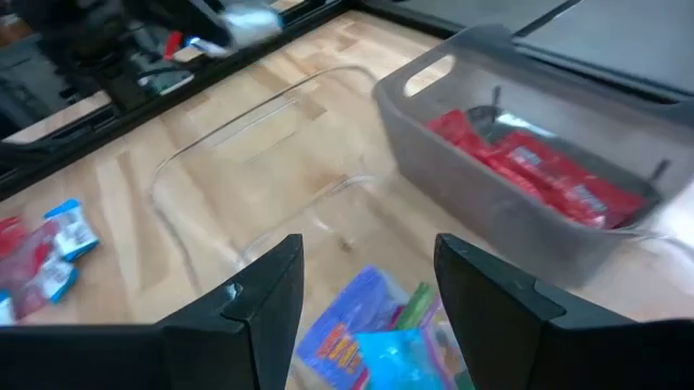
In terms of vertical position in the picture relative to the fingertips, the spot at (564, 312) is further down.
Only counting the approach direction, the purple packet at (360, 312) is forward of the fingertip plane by 0.091 m.
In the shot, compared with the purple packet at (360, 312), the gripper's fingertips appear higher.
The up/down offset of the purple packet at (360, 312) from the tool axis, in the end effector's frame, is 0.097 m down.
